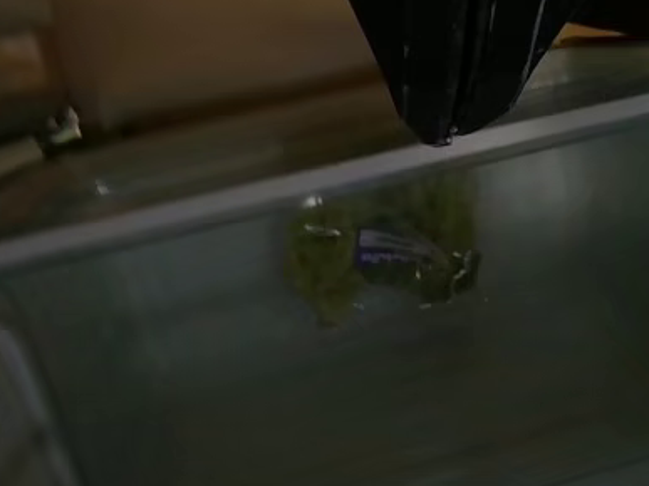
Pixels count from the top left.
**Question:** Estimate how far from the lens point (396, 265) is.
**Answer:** It's 56.1 centimeters away.

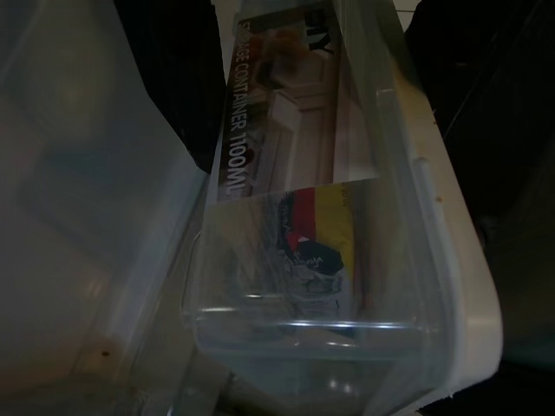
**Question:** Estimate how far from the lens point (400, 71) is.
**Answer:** It's 6.6 centimeters away.

